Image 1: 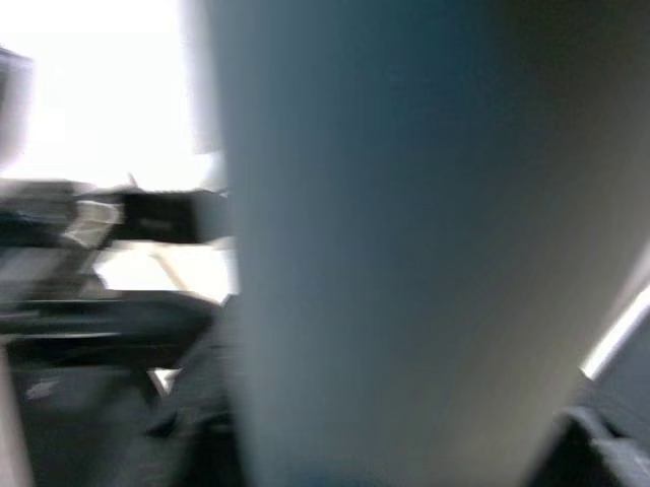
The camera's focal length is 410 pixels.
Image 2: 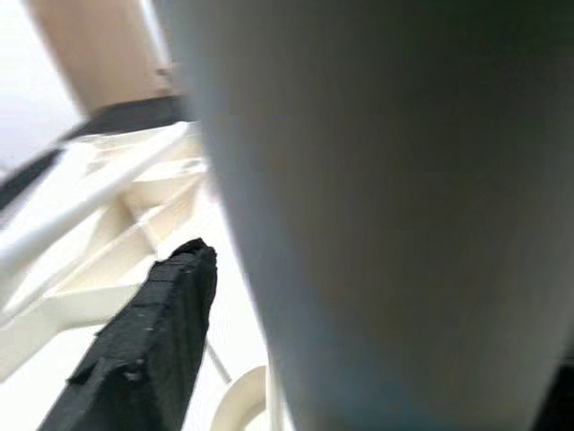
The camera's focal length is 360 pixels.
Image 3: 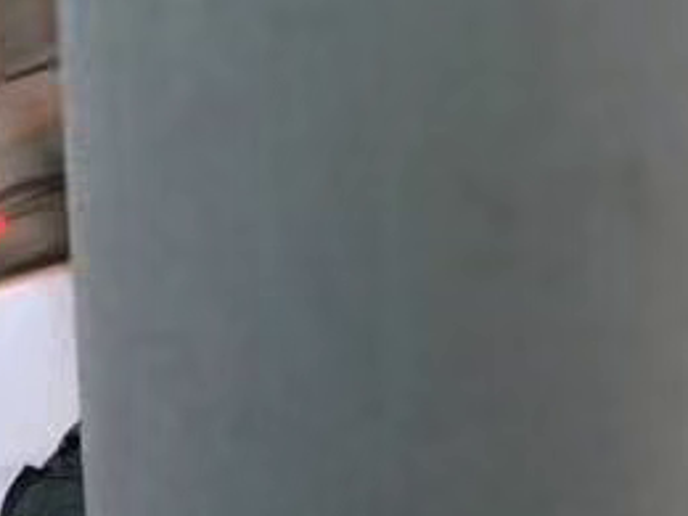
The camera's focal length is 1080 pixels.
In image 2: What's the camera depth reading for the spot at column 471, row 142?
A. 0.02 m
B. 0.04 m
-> B.
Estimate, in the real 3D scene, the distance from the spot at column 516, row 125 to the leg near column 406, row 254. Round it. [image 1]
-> 0.02 m
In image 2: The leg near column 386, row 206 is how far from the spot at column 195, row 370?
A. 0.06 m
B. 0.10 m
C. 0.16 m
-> A.
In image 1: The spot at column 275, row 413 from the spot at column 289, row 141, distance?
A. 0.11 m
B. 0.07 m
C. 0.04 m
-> C.
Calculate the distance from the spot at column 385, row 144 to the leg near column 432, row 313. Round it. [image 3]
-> 0.01 m
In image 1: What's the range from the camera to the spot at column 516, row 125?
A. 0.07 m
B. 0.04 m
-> B.
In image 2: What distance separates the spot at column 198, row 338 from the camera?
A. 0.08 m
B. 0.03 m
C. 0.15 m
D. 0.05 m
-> A.
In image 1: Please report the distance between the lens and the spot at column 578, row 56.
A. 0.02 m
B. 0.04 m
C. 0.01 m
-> B.
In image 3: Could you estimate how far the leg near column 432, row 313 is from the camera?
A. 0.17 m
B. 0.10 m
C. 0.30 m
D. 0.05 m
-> D.
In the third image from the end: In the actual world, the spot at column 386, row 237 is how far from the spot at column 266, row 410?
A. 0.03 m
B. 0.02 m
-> A.
